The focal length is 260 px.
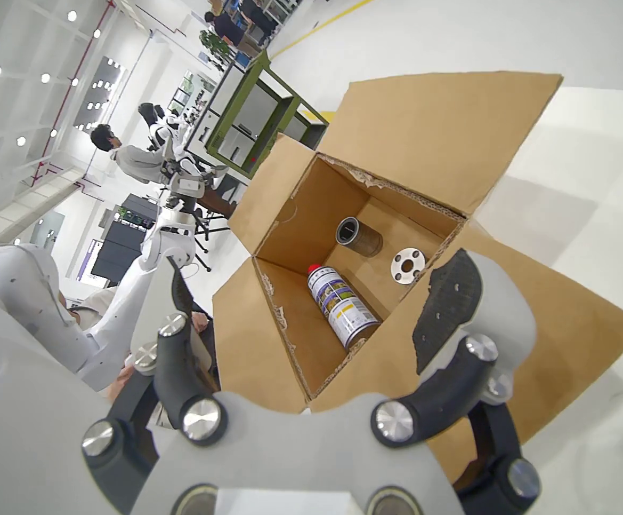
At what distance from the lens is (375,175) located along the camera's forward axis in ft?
0.99

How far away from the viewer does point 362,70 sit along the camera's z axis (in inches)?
80.27

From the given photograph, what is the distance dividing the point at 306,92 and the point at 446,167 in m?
3.24

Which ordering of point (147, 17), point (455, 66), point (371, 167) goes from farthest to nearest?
point (147, 17) > point (455, 66) > point (371, 167)

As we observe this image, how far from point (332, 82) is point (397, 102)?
8.543ft

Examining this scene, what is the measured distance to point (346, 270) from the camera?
0.51 metres

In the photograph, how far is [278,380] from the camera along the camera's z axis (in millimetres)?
302

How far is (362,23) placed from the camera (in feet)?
7.86

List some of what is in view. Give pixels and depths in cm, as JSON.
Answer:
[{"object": "box", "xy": [436, 128], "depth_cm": 23.8}, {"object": "spray can", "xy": [340, 306], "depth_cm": 40.2}]

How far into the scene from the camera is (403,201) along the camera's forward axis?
314mm

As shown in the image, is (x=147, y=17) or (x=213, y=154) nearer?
(x=213, y=154)

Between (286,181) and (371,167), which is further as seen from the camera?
(286,181)

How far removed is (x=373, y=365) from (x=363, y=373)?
1.3cm

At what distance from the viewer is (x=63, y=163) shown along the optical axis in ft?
16.88

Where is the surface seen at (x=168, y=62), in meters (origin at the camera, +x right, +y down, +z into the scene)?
(-2.994, -4.042, 4.861)

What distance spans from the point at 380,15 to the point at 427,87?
2852 millimetres

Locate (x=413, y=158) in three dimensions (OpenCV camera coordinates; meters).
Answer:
(0.102, -0.100, 0.253)

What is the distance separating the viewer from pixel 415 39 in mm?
1629
